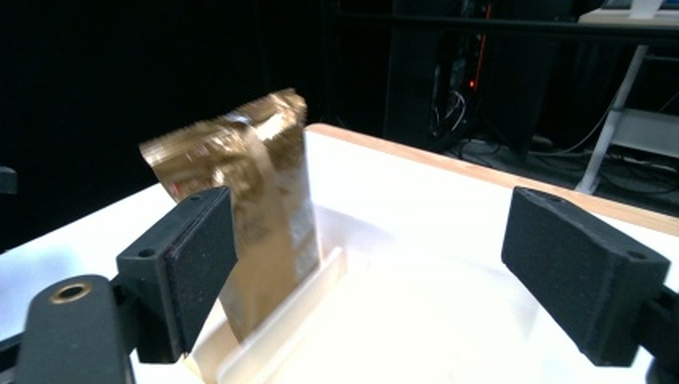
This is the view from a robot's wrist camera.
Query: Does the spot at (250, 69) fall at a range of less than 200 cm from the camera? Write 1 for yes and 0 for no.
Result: 1
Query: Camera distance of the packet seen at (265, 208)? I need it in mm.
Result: about 196 mm
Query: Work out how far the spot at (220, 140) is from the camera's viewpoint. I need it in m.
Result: about 0.171 m
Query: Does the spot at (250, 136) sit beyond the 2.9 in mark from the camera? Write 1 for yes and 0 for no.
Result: 1
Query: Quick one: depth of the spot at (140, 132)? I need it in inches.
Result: about 43.2 in
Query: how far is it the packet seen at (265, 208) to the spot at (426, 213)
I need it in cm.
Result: about 25.9 cm
